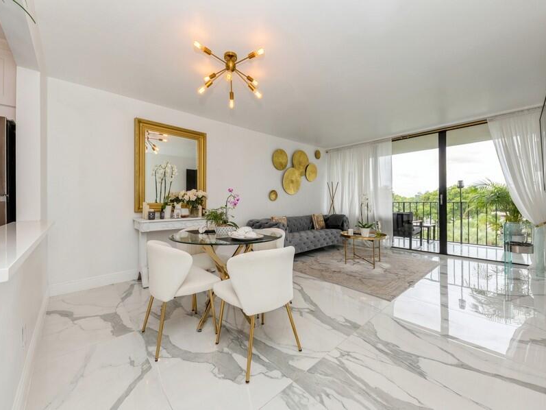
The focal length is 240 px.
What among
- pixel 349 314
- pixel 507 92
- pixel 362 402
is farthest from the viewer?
pixel 507 92

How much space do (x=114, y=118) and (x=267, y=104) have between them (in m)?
2.06

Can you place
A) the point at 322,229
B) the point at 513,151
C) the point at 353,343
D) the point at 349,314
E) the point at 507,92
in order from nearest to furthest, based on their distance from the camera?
the point at 353,343 → the point at 349,314 → the point at 507,92 → the point at 513,151 → the point at 322,229

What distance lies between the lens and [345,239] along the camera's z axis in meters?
4.40

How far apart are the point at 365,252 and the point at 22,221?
508 cm

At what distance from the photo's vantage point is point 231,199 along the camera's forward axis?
13.8 feet

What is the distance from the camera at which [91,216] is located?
2915 mm

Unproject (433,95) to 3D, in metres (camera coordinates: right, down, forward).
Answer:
(2.14, -1.46, 3.27)

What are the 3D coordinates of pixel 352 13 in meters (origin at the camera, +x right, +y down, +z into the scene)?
(0.59, -1.44, 1.82)

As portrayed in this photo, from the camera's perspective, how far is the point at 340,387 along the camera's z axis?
144cm

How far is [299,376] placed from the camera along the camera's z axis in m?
1.52

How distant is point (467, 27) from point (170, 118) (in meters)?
3.51

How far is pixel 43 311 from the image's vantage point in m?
2.18

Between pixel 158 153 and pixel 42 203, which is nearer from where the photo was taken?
pixel 42 203

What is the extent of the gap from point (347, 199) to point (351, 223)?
0.58 meters

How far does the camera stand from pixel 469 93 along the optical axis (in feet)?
10.6

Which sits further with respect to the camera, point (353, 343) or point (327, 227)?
point (327, 227)

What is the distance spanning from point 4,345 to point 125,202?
2.35 meters

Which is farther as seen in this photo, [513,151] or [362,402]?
[513,151]

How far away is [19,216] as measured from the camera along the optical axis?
193 centimetres

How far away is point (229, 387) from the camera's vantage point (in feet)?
4.65

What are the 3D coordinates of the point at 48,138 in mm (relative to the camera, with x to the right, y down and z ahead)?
(-2550, -758, 2647)

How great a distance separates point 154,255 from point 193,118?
274cm
